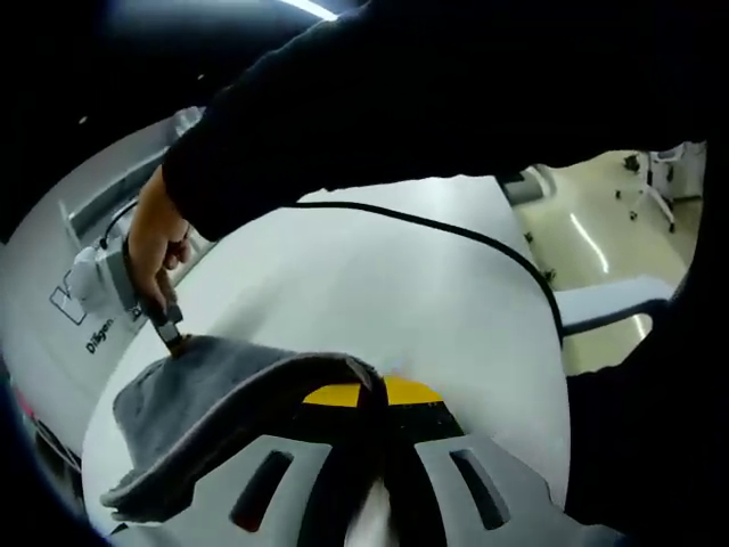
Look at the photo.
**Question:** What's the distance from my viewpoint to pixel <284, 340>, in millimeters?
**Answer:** The depth is 199 mm.

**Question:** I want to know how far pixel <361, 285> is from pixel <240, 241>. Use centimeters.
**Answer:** Estimated: 67.8 cm.

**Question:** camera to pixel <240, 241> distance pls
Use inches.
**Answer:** 28.7 in from the camera.

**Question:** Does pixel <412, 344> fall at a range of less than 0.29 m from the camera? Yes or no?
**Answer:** yes

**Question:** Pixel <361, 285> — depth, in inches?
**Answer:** Estimated at 8.4 in.

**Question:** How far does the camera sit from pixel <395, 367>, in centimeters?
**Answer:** Looks like 13.2 cm.

